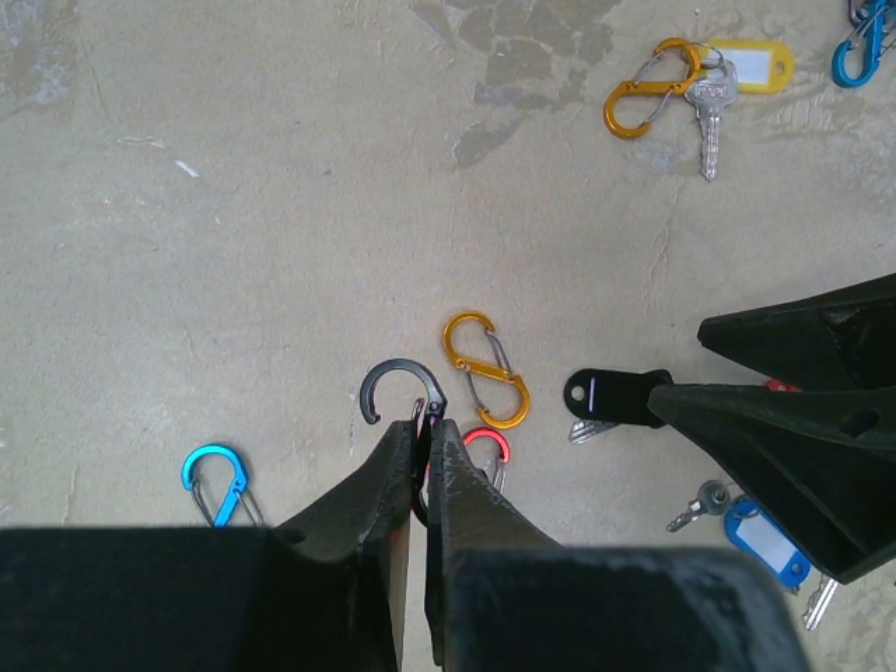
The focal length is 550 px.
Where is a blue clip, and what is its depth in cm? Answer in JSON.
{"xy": [238, 493], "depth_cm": 20.6}
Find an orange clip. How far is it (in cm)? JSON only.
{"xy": [633, 87], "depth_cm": 23.4}
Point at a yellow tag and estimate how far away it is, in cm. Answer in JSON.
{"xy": [763, 62], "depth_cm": 24.5}
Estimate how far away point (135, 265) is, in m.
0.206
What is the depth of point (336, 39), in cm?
21.9
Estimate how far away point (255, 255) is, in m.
0.213
